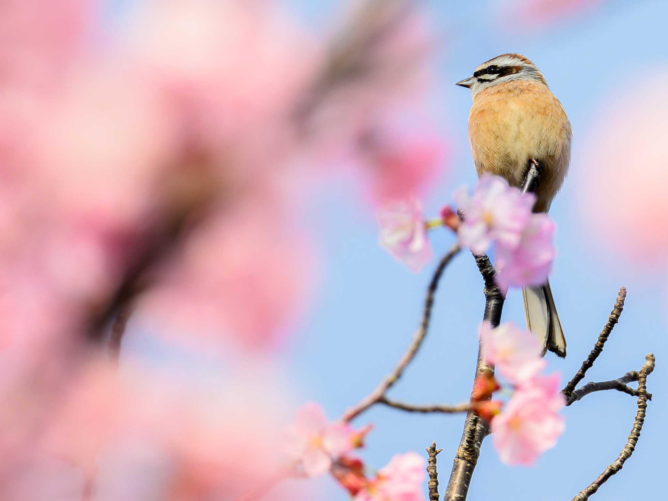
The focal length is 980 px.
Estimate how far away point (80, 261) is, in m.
0.38
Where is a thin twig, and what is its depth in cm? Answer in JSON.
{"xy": [411, 348], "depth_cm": 44.0}
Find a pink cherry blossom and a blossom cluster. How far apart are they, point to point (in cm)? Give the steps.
Pink cherry blossom: at (530, 421), depth: about 46.6 cm
Blossom cluster: at (478, 230), depth: about 44.8 cm
Offset across the image: about 9.4 cm
Depth offset = 46.6 - 44.8 = 1.8 cm
Distance = sqrt(offset across the image^2 + depth offset^2) = sqrt(9.4^2 + 1.8^2) = 9.6 cm
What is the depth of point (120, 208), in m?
0.37
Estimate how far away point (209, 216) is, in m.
0.35
